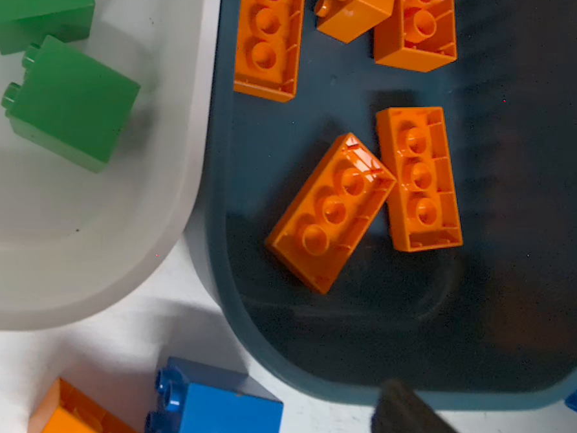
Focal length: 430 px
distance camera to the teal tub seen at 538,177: 22.9 centimetres
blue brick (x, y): 221,432
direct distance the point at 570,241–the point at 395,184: 6.6 centimetres
